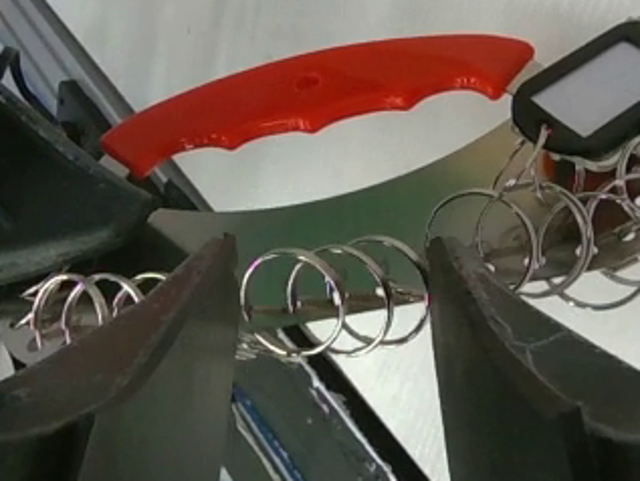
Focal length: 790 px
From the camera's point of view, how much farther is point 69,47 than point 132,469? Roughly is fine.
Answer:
18 inches
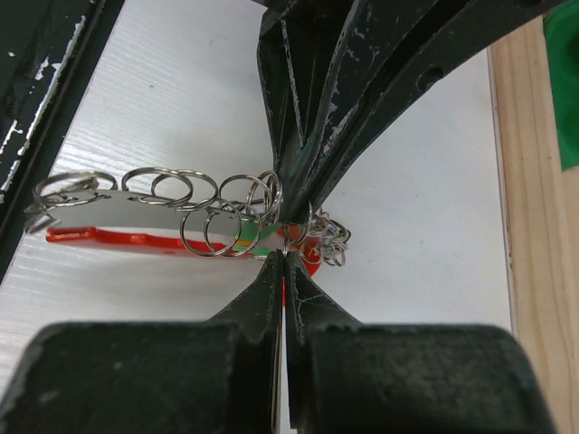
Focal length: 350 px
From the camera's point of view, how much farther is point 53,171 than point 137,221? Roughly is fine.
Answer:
2 inches
